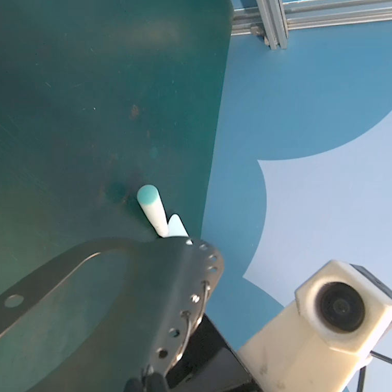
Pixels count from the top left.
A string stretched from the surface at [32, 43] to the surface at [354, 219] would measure 57.0 cm.
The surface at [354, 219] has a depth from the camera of 64.0 cm.
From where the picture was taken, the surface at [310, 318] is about 17.3 cm away.
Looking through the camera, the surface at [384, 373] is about 60.7 cm away.
